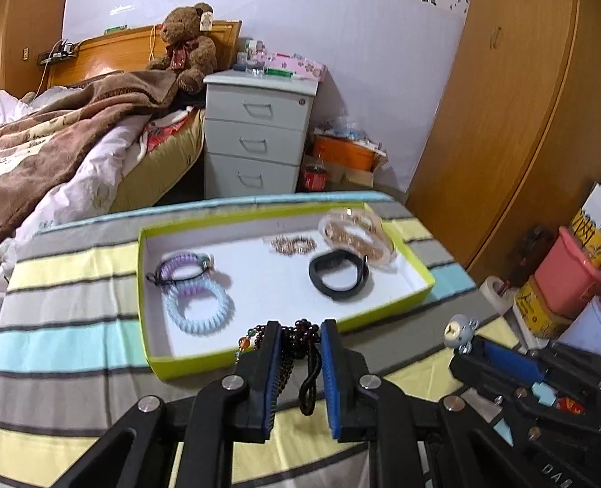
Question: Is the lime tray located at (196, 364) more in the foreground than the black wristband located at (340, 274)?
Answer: Yes

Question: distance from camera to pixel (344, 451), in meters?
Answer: 0.156 m

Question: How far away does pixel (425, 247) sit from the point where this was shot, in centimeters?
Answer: 36.6 cm

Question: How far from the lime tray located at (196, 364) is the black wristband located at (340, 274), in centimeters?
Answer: 17.6 cm

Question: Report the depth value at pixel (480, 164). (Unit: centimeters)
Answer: 76.0 cm

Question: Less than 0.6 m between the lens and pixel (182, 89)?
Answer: No

